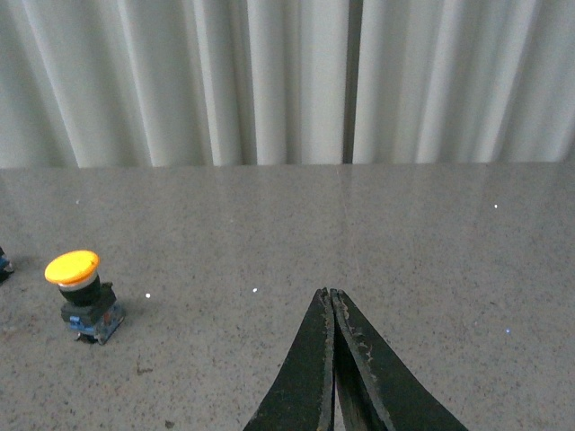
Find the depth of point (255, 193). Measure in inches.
21.9 in.
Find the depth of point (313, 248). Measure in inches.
16.8 in.
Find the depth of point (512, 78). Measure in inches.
22.9 in.
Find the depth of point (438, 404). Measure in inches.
2.4 in.
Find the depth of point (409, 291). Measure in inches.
14.2 in.
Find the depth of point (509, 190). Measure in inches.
21.8 in.
